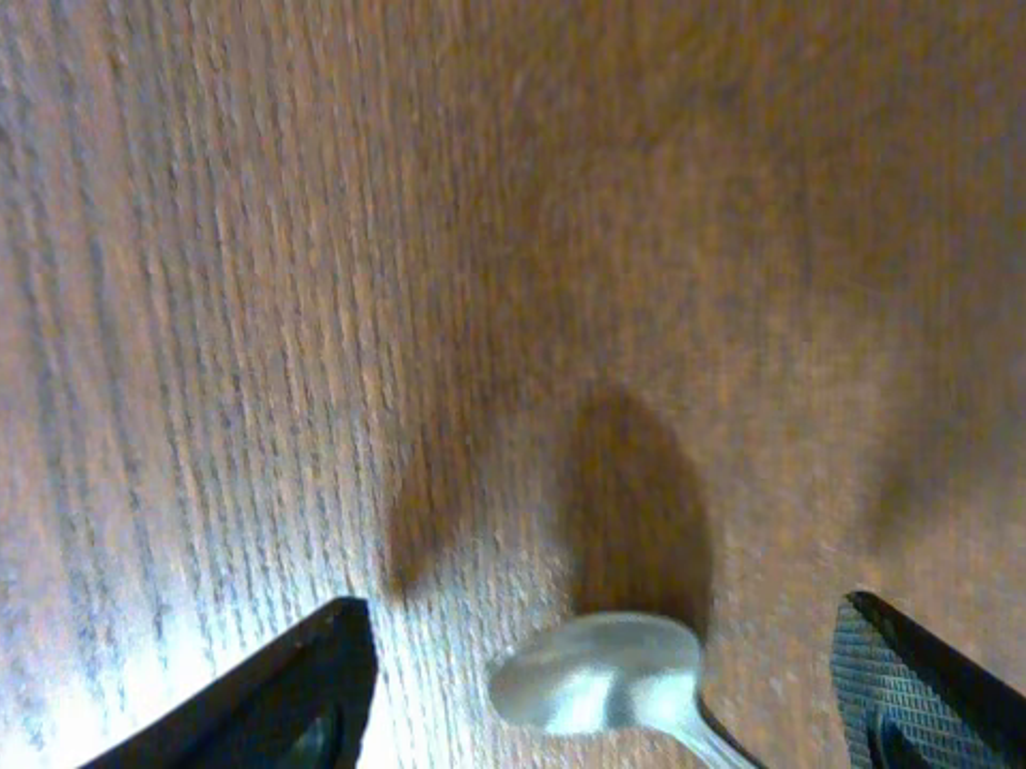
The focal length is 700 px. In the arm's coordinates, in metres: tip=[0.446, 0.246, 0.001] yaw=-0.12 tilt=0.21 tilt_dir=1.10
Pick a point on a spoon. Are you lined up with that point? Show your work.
Spoon: at (599, 676)
Going straight down, the gripper lands at: (598, 589)
Gap right in the picture ≈ 0.001 m
Gap up in the picture ≈ -0.015 m
Picture right, in the arm's axes = (cos(yaw), sin(yaw)) = (cos(-0.12), sin(-0.12)) = (0.993, -0.120)
Picture up, in the arm's axes = (-sin(yaw), cos(yaw)) = (0.120, 0.993)
Move = gap right * picture right + gap up * picture up = 0.001 * (0.993, -0.120) + (-0.015) * (0.120, 0.993) = (-0.001, -0.015) m
Target = tip + move = (0.446, 0.246) + (-0.001, -0.015) = (0.445, 0.231) m
Distance to move = sqrt((-0.001)^2 + (-0.015)^2) = 0.015 m
Lined up (within 0.02 m)? 0.015 < 0.02, so yes
